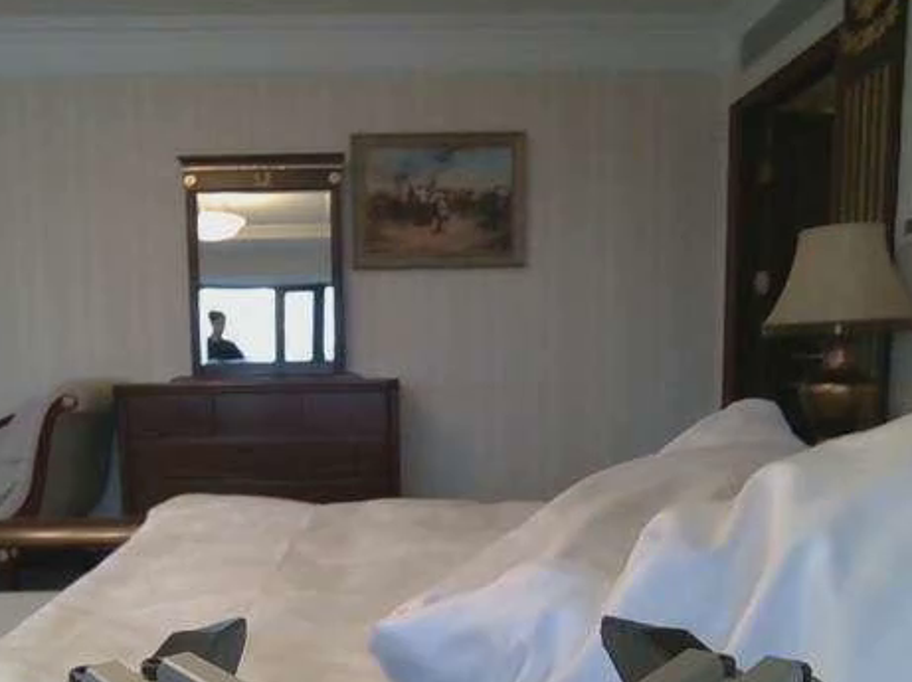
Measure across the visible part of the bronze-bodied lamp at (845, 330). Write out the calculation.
Actual span ≈ 59.4 cm
Opposite edges: (804, 233), (879, 411)
Span in the image = √((879 − 804)² + (411 − 233)²) = 193 px
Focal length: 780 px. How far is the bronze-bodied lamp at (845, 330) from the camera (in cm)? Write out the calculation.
Distance = focal length × actual span / span in the image = 780 × 59.4 / 193 = 240.1 cm
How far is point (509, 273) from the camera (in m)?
3.604
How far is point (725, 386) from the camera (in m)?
3.586
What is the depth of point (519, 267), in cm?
360.3
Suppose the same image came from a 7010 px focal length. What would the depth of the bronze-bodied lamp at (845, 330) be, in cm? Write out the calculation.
Distance = focal length × actual span / span in the image = 7010 × 59.4 / 193 = 2157.5 cm
